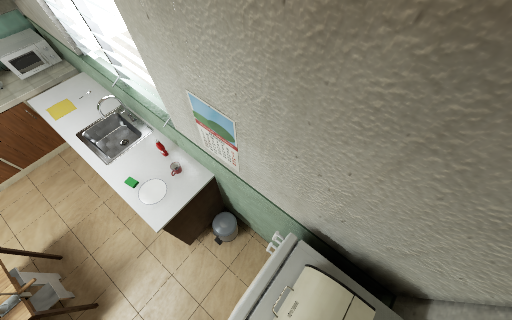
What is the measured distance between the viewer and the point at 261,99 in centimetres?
70.9

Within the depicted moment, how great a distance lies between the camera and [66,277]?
220.3cm

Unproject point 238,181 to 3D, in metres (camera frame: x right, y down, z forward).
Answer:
(-0.126, 0.155, 1.524)

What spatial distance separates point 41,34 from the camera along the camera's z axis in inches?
100.51

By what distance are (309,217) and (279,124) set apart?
2.058ft

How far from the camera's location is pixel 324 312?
0.782m

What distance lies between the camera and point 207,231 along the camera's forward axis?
2.470m

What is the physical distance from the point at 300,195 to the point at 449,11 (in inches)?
32.38

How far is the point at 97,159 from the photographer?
187.9cm

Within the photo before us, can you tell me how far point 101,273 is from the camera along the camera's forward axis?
7.313 feet

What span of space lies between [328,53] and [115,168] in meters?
1.978

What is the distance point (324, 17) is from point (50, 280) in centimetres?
304.2

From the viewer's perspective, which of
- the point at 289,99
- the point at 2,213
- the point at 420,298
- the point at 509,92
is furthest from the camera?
the point at 2,213

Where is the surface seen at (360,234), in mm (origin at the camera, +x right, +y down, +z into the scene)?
(451, 321, 911)

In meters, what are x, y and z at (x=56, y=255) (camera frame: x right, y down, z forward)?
(-2.107, 1.009, 2.232)

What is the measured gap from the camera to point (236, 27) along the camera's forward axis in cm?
56.6

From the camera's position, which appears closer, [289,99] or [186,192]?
[289,99]

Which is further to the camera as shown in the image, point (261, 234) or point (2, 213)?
point (2, 213)

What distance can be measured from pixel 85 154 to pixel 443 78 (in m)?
2.412

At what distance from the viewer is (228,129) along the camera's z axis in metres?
1.025

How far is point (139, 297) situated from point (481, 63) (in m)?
2.818

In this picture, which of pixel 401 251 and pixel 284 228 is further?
pixel 284 228

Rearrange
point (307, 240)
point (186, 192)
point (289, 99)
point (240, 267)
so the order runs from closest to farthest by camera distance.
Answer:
point (289, 99)
point (307, 240)
point (186, 192)
point (240, 267)
